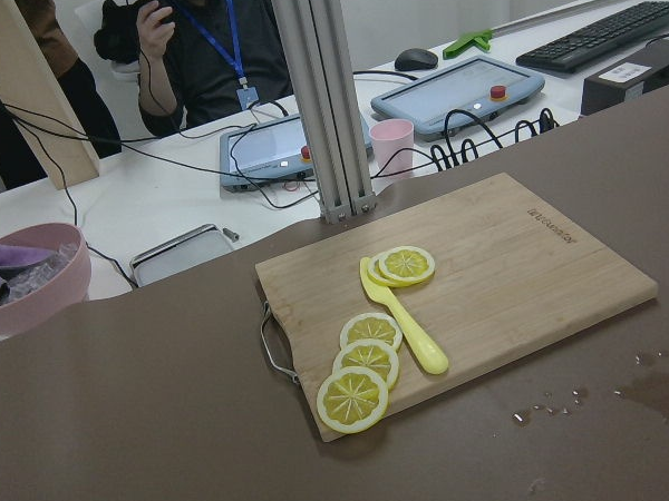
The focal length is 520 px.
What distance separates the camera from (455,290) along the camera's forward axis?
19.74 inches

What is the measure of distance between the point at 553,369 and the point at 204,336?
0.337 metres

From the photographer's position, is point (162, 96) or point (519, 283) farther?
point (162, 96)

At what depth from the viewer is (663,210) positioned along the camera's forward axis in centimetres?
55.7

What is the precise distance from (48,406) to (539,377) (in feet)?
1.506

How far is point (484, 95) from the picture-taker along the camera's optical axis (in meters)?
1.014

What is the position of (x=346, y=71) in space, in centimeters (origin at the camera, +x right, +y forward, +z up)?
(1.2, 54.1, 18.6)

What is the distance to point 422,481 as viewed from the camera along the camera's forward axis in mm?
382

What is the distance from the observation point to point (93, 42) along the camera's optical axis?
1947mm

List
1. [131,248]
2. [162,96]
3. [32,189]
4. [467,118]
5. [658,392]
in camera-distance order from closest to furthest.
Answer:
[658,392], [131,248], [467,118], [32,189], [162,96]

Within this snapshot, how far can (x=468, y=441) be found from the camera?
0.399 metres

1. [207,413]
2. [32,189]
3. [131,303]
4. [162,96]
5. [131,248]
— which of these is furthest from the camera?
[162,96]

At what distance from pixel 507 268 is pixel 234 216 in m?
0.526

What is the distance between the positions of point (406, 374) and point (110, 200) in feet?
2.662

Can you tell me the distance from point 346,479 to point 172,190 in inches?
29.99

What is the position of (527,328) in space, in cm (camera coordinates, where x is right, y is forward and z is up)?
(16.8, 44.9, -6.8)

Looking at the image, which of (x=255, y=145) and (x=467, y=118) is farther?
(x=255, y=145)

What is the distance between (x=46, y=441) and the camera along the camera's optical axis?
0.476 metres

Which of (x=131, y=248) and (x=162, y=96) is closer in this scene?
(x=131, y=248)

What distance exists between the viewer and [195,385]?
494mm

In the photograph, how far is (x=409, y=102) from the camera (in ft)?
3.454

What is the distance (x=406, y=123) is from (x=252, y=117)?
476 mm

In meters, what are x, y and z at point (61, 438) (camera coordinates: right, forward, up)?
(-0.250, 0.475, -0.172)
